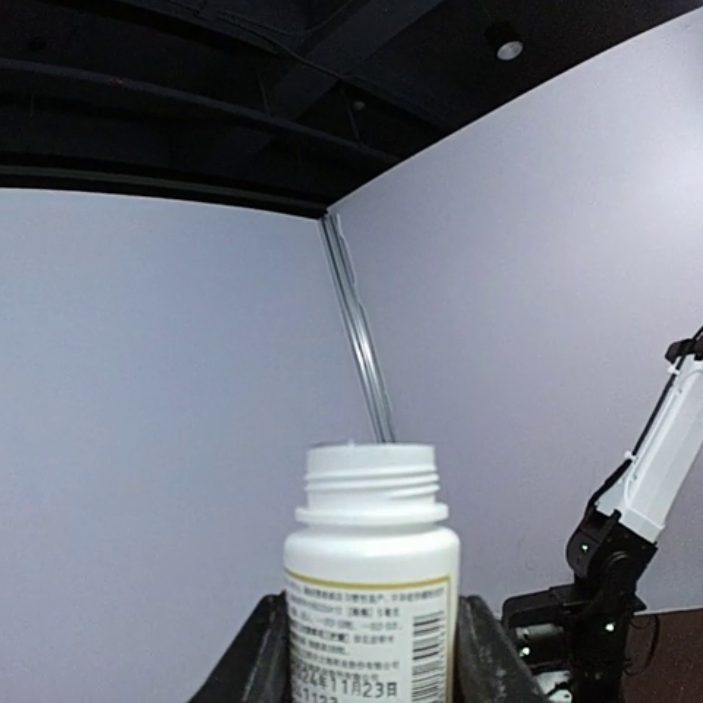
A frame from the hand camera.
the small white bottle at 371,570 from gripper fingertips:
2.7cm
